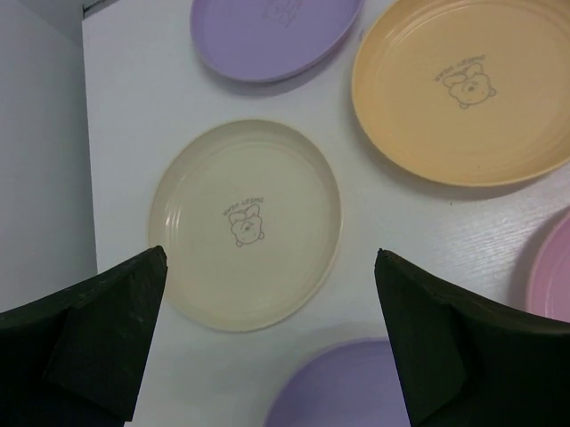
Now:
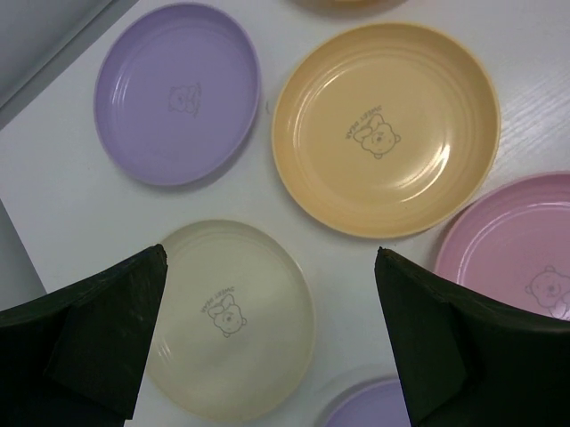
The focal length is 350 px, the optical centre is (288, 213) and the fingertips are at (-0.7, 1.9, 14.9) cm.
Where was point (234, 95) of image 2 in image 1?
[332, 14]
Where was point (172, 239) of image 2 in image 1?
[220, 132]
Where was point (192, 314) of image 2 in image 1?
[213, 213]
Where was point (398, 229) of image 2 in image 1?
[464, 180]
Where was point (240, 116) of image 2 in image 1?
[330, 34]
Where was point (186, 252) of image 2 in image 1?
[228, 152]
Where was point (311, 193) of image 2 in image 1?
[379, 124]
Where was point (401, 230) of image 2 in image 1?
[467, 181]
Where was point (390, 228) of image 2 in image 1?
[456, 176]
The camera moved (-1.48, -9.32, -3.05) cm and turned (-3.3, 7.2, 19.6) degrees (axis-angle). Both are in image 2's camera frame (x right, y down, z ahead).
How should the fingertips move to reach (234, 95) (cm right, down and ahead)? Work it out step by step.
Match in image 1: (332, 14)
Lens distortion: small
Corrected for the turn = (332, 14) rotated by (3.3, -7.2, -19.6) degrees = (214, -10)
Shift in y = -10 - 95 = -105 px
Pixels from centre = -10 - 213 = -223 px
Depth = (focal length · move down - pixels from centre · move ahead) / shift = (350 · (-9.32) - (-223) · (-3.05)) / (-105) = (-3262 - 680.15) / (-105) = -3942.15 / (-105) = 37.5 cm
Right of the camera = (x - centre x) · depth / focal length = (234 - 288) · 37.5 / 350 = -5.8 cm
Down from the camera = (y - centre y) · depth / focal length = (95 - 213) · 37.5 / 350 = -12.6 cm
From the fingertips = (right, down, depth) - fingertips = (-5.8, -12.6, 37.5) - (-0.7, 1.9, 14.9) = (-5.1, -14.5, 22.6) cm
Would closing now pinch that exact spot? no
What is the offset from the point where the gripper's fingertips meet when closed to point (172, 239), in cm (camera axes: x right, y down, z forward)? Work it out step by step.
Match in image 1: (220, 132)
Lens distortion: small
Corrected for the turn = (220, 132) rotated by (3.3, -7.2, -19.6) degrees = (144, 144)
Shift in y = 144 - 239 = -95 px
Pixels from centre = 144 - 213 = -69 px
Depth = (focal length · move down - pixels from centre · move ahead) / shift = (350 · (-9.32) - (-69) · (-3.05)) / (-95) = (-3262 - 210.45) / (-95) = -3472.45 / (-95) = 36.6 cm
Right of the camera = (x - centre x) · depth / focal length = (172 - 288) · 36.6 / 350 = -12.1 cm
Down from the camera = (y - centre y) · depth / focal length = (239 - 213) · 36.6 / 350 = 2.7 cm
From the fingertips = (right, down, depth) - fingertips = (-12.1, 2.7, 36.6) - (-0.7, 1.9, 14.9) = (-11.4, 0.8, 21.7) cm
Would closing now pinch that exact spot? no
